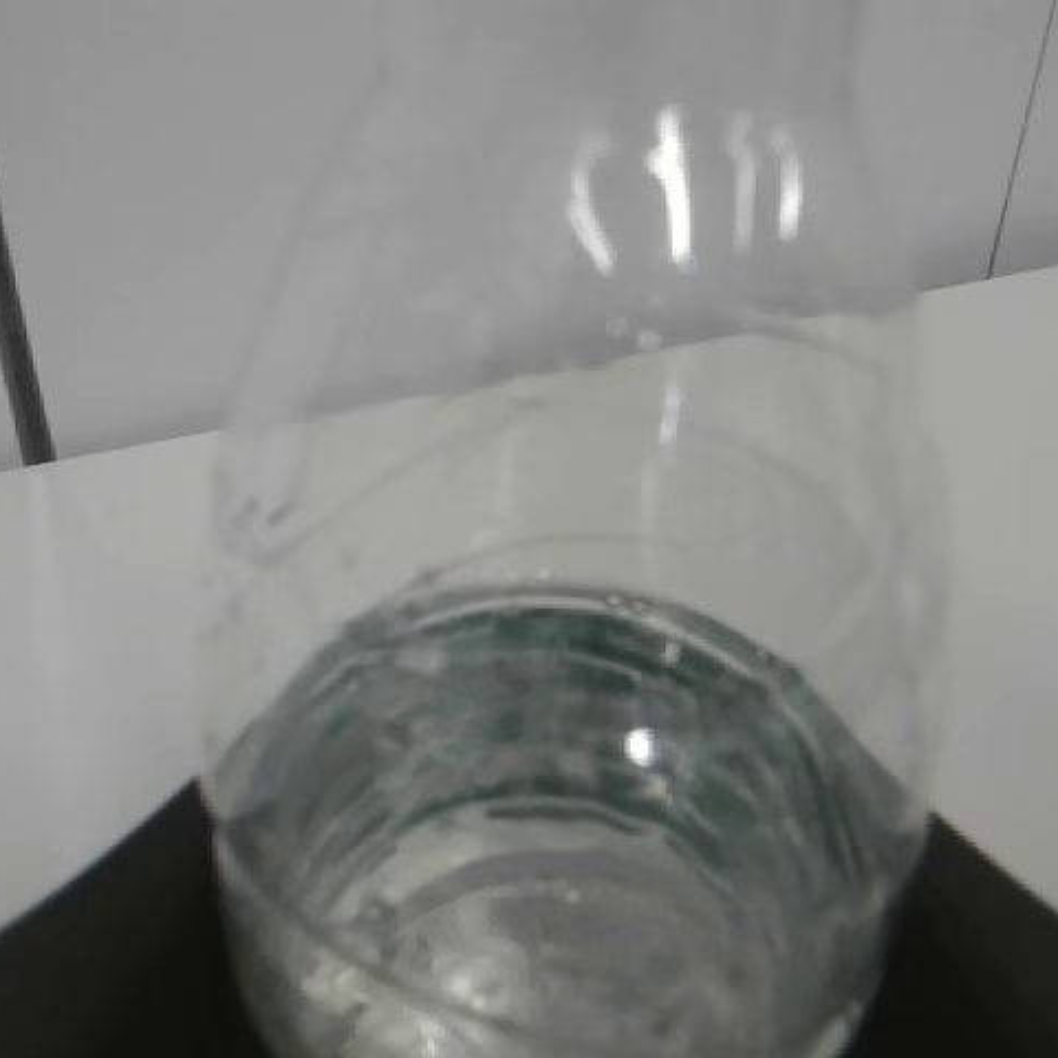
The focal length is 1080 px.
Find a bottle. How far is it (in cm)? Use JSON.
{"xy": [635, 519], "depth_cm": 30.7}
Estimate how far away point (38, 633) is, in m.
0.25
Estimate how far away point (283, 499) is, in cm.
30.4
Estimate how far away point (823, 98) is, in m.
0.41
